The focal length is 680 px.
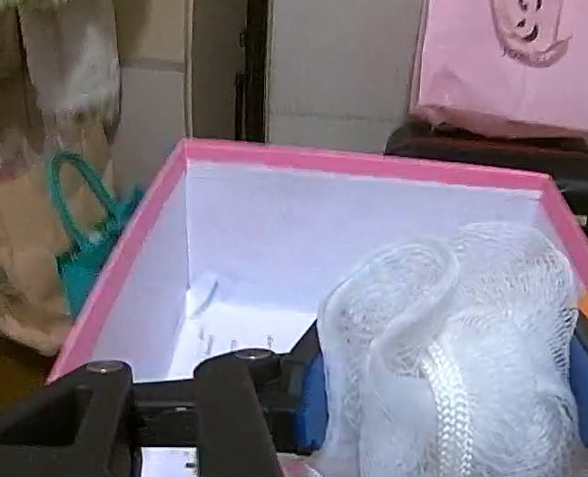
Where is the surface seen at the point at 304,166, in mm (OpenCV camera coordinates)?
(5, -38, 360)

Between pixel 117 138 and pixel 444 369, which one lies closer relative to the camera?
pixel 444 369

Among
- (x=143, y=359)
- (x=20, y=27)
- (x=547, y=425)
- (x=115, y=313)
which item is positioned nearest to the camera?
(x=547, y=425)

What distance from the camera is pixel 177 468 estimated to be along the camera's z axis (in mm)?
302

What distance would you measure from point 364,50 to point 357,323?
983mm

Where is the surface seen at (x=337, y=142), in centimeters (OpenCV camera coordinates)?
(7.2, -16.2, 114.1)

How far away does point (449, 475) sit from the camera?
11.5cm

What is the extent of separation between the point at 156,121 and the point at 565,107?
0.758 meters

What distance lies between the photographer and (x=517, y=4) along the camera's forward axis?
0.904m

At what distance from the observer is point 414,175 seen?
355 mm

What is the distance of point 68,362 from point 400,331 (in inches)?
5.33

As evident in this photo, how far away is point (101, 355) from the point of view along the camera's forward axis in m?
0.243

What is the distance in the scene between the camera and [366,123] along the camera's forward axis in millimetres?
1118

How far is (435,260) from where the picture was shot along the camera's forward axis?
0.439 ft

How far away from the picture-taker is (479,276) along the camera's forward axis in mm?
132

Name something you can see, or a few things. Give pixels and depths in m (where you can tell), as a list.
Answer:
- white mesh bath pouf (451,340)
- pink box (346,172): 0.359 m

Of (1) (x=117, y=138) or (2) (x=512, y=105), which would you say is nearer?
(2) (x=512, y=105)
